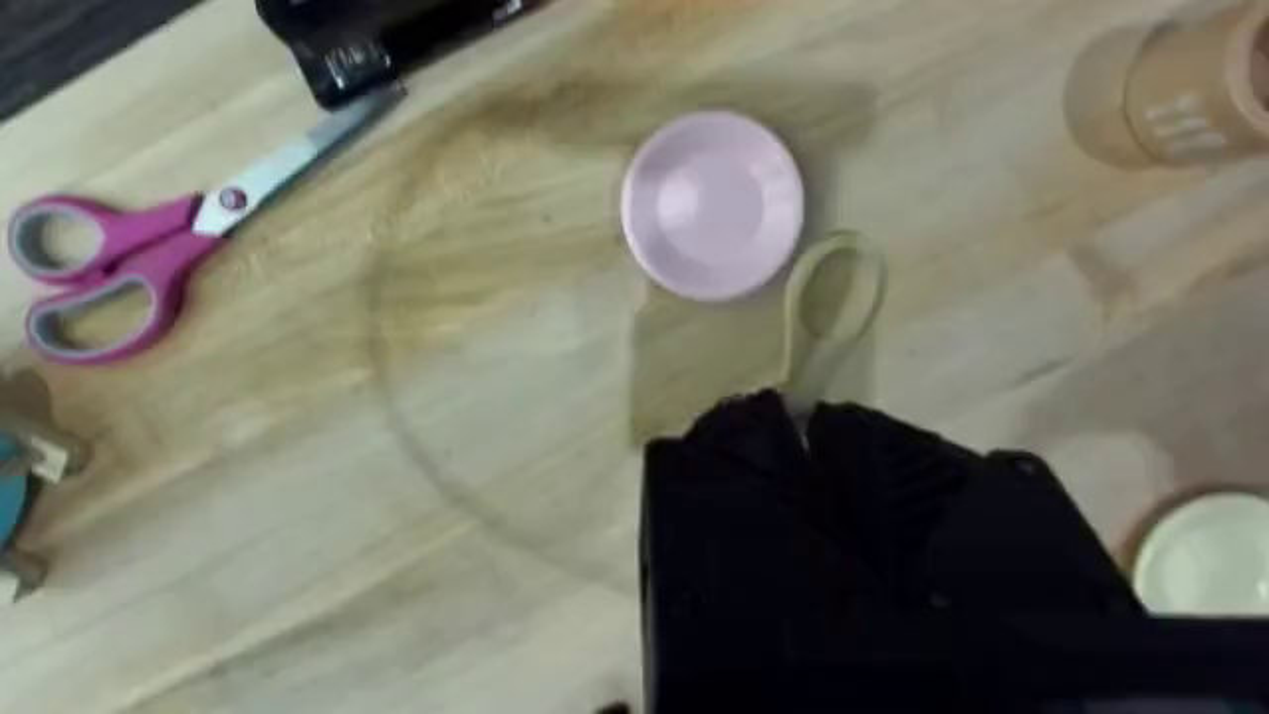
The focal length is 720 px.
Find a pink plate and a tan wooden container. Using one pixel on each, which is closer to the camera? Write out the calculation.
Pink plate: at (712, 205), depth ≈ 31.9 cm
Tan wooden container: at (1170, 90), depth ≈ 28.3 cm
Depths: 28.3 < 31.9
Closer to the camera: tan wooden container
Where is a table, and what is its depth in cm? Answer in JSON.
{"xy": [496, 494], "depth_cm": 34.8}
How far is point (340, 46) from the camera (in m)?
0.289
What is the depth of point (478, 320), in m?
0.336
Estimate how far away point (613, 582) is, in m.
0.353
